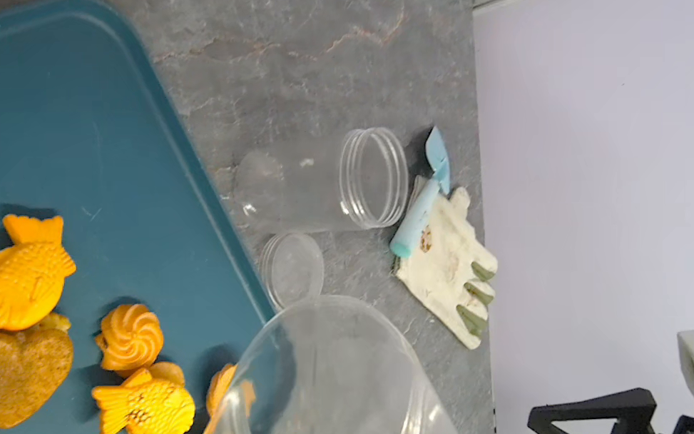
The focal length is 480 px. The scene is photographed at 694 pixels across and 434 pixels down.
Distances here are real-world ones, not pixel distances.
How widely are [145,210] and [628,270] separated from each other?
67.8 cm

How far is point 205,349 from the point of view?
1.093 feet

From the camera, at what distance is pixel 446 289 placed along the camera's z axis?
2.053 ft

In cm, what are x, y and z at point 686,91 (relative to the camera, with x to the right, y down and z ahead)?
(44.8, -15.4, 66.6)

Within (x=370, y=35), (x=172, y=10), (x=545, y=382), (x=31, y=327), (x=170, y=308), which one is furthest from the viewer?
(x=545, y=382)

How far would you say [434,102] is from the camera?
25.24 inches

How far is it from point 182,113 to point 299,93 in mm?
128

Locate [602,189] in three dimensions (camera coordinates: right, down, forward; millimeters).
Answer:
(373, -36, 726)

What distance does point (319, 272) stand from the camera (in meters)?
0.438

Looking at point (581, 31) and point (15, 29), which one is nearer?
point (15, 29)

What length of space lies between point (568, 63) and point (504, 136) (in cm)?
13.1

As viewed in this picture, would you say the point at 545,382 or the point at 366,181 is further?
the point at 545,382

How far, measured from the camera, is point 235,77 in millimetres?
376

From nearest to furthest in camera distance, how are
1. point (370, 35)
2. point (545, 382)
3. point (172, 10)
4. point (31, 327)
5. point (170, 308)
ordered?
point (31, 327), point (170, 308), point (172, 10), point (370, 35), point (545, 382)

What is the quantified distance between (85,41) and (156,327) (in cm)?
16.6

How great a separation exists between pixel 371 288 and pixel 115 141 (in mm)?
295

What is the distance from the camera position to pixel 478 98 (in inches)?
32.31

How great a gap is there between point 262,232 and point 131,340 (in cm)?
13.6

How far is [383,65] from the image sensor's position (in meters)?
0.550

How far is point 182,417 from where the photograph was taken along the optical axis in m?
0.287

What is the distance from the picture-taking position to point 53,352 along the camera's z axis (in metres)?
0.231

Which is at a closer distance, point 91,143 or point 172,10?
point 91,143

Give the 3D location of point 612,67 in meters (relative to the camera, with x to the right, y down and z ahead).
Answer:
(0.376, -0.197, 0.712)
